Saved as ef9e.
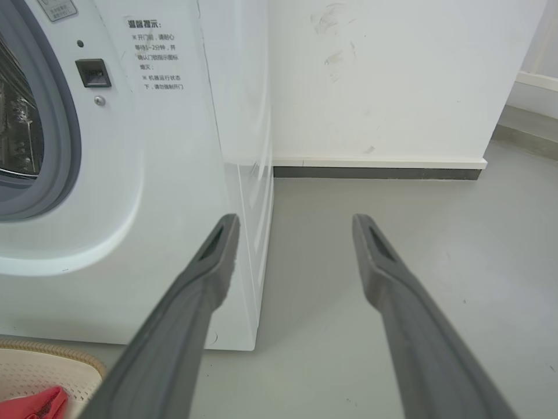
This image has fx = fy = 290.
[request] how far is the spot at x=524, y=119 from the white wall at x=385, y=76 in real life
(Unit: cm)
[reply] Approximately 86.7 cm.
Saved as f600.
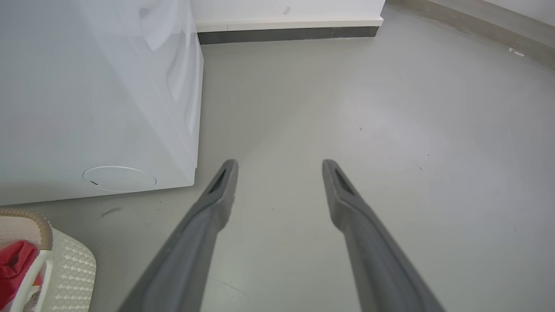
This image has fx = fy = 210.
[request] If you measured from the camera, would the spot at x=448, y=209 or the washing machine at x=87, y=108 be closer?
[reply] The washing machine at x=87, y=108.
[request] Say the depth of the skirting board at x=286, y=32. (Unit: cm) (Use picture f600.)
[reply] Approximately 79.6 cm.
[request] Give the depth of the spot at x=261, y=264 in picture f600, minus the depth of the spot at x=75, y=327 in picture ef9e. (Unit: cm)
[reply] -9.2 cm.
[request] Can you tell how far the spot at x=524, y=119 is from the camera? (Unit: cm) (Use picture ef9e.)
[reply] Approximately 115.2 cm.
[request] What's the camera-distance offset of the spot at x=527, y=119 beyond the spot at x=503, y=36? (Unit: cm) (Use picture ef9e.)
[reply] Approximately 47.9 cm.
